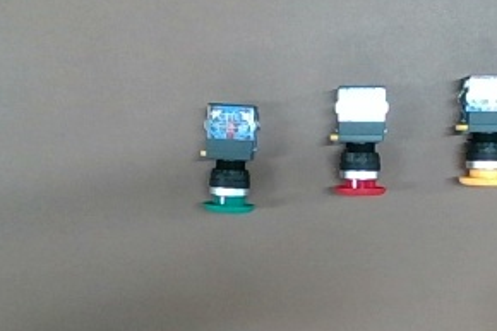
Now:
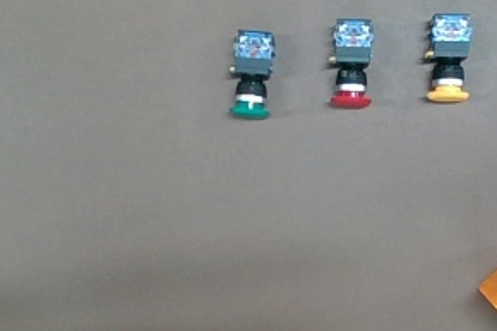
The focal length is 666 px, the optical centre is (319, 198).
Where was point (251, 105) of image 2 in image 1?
[229, 200]
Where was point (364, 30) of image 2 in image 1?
[375, 99]
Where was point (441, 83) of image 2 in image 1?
[477, 166]
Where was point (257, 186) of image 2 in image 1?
[243, 293]
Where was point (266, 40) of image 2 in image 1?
[247, 115]
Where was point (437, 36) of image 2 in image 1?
[472, 105]
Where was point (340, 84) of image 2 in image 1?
[345, 170]
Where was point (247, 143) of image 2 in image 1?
[228, 241]
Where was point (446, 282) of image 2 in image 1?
out of view
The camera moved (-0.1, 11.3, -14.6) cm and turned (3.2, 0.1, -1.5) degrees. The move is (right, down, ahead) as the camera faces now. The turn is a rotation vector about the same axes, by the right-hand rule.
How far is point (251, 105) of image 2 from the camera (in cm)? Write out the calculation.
In image 1: (229, 200)
Lens distortion: small
Corrected for the turn = (229, 200) rotated by (-3.2, -0.1, 1.5) degrees = (227, 235)
Shift in y = 235 - 105 = 130 px
Pixels from centre = 235 - 198 = 37 px
Depth = (focal length · move down - pixels from centre · move ahead) / shift = (666 · 11.3 - 37 · (-14.6)) / 130 = (7525.8 - (-540.2)) / 130 = 8066 / 130 = 62.0 cm
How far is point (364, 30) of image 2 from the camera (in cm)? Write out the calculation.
In image 1: (375, 99)
Lens distortion: small
Corrected for the turn = (375, 99) rotated by (-3.2, -0.1, 1.5) degrees = (376, 138)
Shift in y = 138 - 30 = 108 px
Pixels from centre = 138 - 198 = -60 px
Depth = (focal length · move down - pixels from centre · move ahead) / shift = (666 · 11.3 - (-60) · (-14.6)) / 108 = (7525.8 - 876) / 108 = 6649.8 / 108 = 61.6 cm
